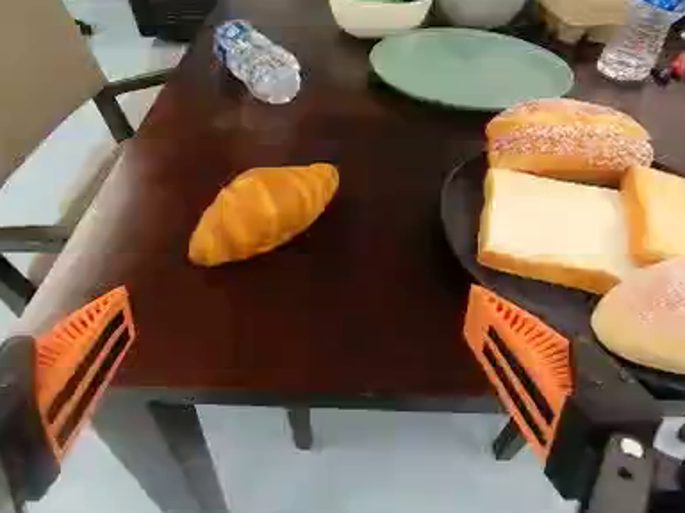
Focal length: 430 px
1. closest to cam between the gray-green bowl at x=480, y=11 and the golden croissant? Answer in a sentence.
Of the two, the gray-green bowl at x=480, y=11 and the golden croissant, the one nearest the camera is the golden croissant.
2. Work out how far the green plate at x=473, y=68 is from the camera's viewpoint. Answer in a sentence.
Relative to the camera, the green plate at x=473, y=68 sits at a depth of 57.4 centimeters.
3. Judging by the image, how wide do you think the golden croissant is? Answer in a sentence.
The span of the golden croissant from edge to edge is 6.5 centimeters.
4. Okay, the beige container versus the black plate at x=459, y=214: which one's closer to the camera? Answer in a sentence.
Of the beige container and the black plate at x=459, y=214, the shallower in depth is the black plate.
5. From the camera, how far is the white bowl at x=368, y=15? Answer in a sentence.
Along the camera's viewing axis, the white bowl at x=368, y=15 is 62.5 centimeters out.
